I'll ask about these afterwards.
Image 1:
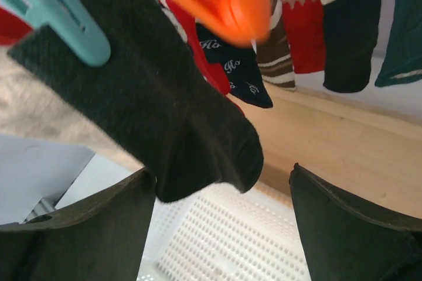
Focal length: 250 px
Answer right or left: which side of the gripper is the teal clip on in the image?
left
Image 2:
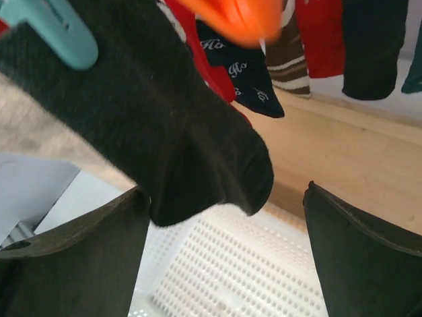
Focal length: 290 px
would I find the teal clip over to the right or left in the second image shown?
left
